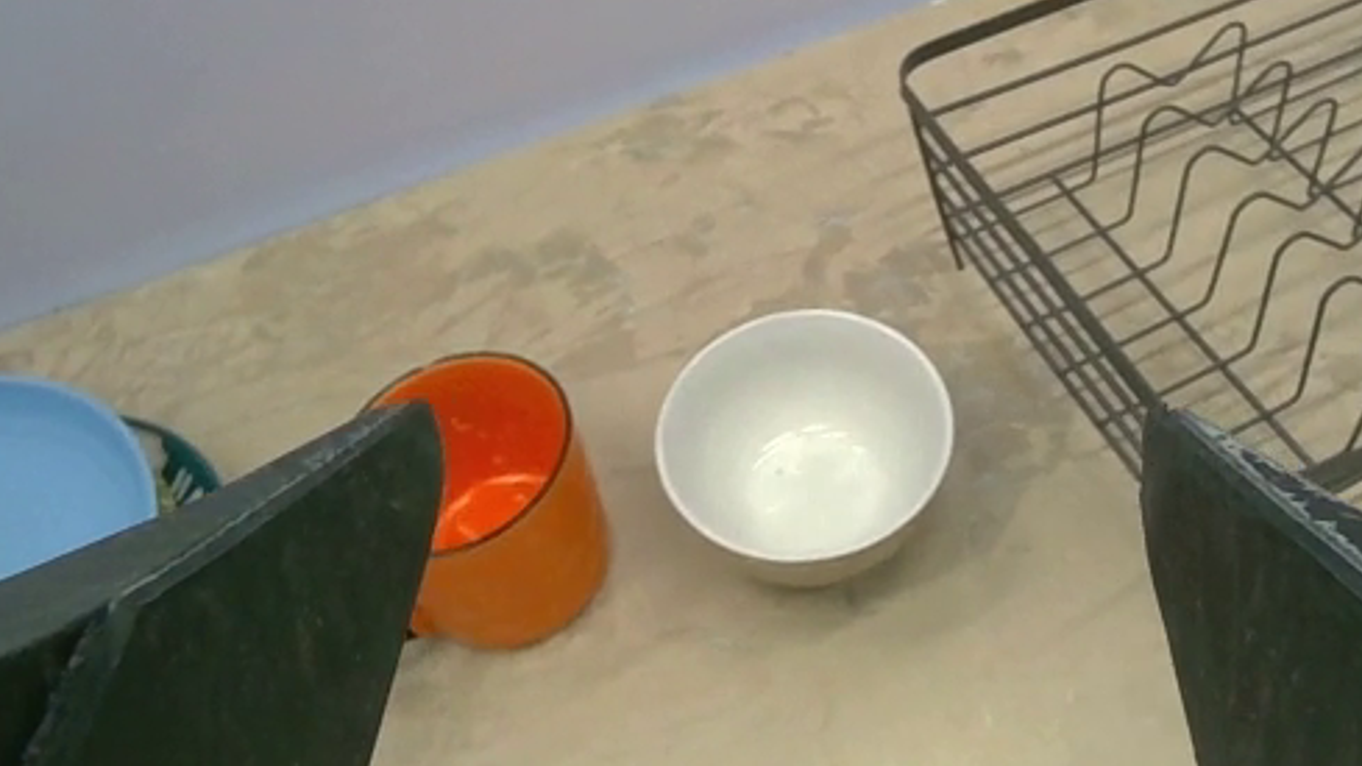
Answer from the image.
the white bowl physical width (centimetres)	11.0
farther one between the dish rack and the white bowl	dish rack
